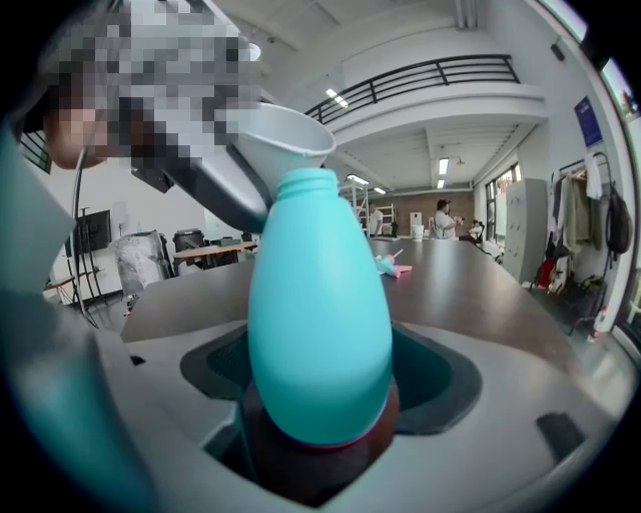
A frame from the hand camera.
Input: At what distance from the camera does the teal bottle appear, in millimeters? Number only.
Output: 45
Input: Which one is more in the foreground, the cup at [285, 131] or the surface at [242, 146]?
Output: surface at [242, 146]
